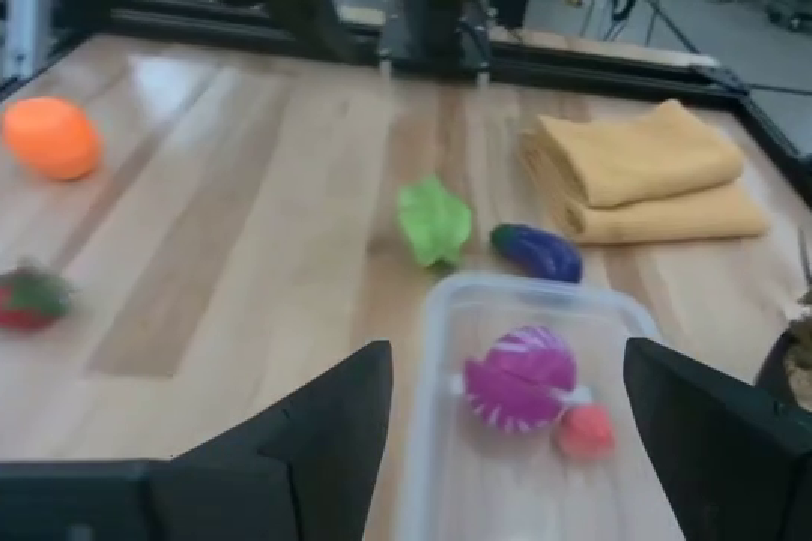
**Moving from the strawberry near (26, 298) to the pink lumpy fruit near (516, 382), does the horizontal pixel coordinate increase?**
Yes.

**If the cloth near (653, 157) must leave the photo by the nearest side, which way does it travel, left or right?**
Right.

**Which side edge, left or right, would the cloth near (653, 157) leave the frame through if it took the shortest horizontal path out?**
Right.

